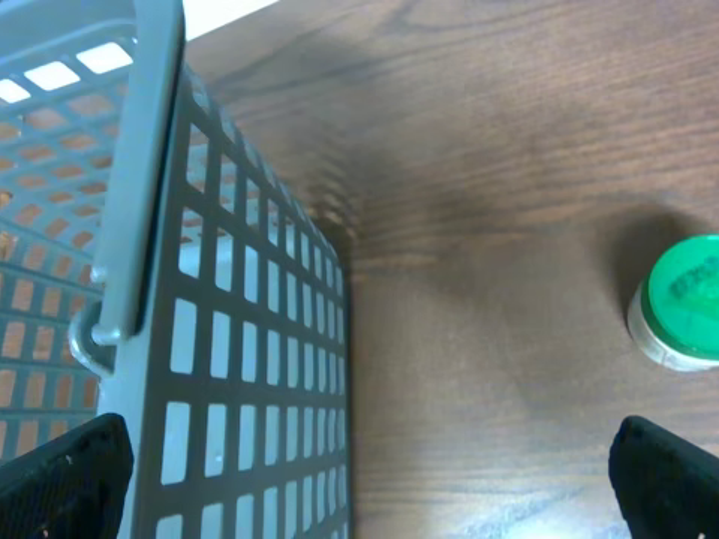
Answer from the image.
Depth comparison between the surface at <514, 493> and the surface at <432, 122>: which is farther?
Answer: the surface at <432, 122>
Report the point-to-point distance between the surface at <325, 53> and the surface at <514, 493>. In mm, please.
Answer: about 439 millimeters
Quick one: the surface at <274, 136> nearer the lens than the surface at <226, 394>?
Answer: nope
The surface at <8, 346> nearer to the lens than the surface at <325, 53>?
Answer: yep
Roughly how far is the surface at <8, 346> from the surface at <432, 122> in the actual scene? In mm, please.
Answer: about 386 millimeters
Tell me how far into the scene the surface at <712, 122> sits, measured from the camera. In mm, please.
Answer: about 350 millimeters
How far apart, point to point, are the surface at <226, 394> and the surface at <274, 136>? In mm, please.
Answer: about 353 millimeters
